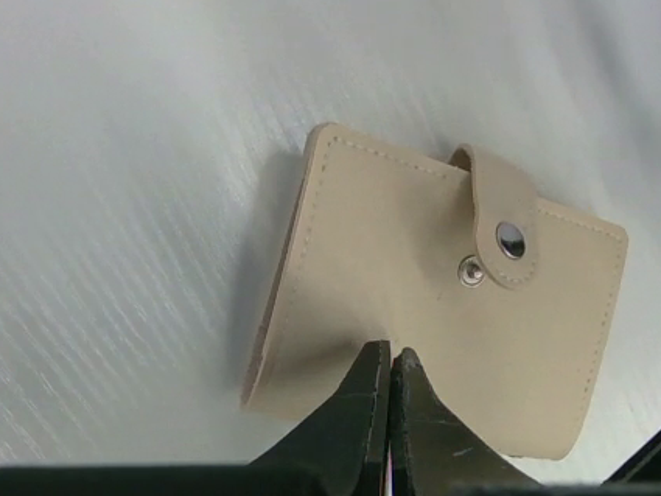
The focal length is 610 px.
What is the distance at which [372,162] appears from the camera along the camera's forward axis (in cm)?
15.5

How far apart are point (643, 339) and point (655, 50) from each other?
10.6cm

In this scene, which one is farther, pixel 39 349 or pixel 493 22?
pixel 493 22

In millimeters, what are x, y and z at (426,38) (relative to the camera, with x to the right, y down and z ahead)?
(29, -62, 181)

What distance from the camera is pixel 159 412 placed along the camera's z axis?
0.153 meters

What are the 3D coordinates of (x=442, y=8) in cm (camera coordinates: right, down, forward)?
(3.4, -7.1, 18.3)

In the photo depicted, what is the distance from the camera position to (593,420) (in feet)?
0.667

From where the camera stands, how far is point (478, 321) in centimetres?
16.5

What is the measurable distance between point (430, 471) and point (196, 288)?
97 millimetres

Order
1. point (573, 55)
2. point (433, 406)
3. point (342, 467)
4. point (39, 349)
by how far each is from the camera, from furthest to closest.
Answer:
point (573, 55)
point (39, 349)
point (433, 406)
point (342, 467)

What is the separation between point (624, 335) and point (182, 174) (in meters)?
0.159

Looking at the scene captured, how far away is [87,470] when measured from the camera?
0.035 metres

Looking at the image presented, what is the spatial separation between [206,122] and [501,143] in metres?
0.091

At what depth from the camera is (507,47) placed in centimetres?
19.1

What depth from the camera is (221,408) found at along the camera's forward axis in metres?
0.158

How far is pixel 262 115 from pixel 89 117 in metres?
0.041

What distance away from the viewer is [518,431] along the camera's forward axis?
6.78 inches

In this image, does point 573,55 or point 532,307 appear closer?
point 532,307

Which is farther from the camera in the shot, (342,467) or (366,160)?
(366,160)

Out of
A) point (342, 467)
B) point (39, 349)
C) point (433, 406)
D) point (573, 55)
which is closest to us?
point (342, 467)

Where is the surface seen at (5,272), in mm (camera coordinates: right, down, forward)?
(-72, 6, 142)

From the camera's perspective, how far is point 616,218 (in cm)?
20.8
